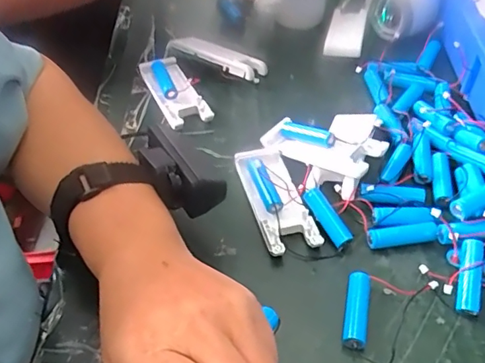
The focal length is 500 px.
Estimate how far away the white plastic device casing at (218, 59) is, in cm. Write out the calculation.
Endpoints: (167, 43), (267, 73)
Real size ≈ 10.9 cm
Size in the image = √((267 − 167)² + (73 − 43)²) = 104 px
Depth = focal length × real size / size in the image = 500 × 10.9 / 104 = 52.4 cm
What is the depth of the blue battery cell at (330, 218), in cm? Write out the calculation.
Endpoints: (307, 189), (346, 243)
Real size ≈ 5.0 cm
Size in the image = √((346 − 307)² + (243 − 189)²) = 67 px
Depth = focal length × real size / size in the image = 500 × 5.0 / 67 = 37.3 cm
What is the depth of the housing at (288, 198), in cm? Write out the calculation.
Endpoints: (242, 152), (283, 254)
Real size ≈ 8.8 cm
Size in the image = √((283 − 242)² + (254 − 152)²) = 110 px
Depth = focal length × real size / size in the image = 500 × 8.8 / 110 = 40.0 cm
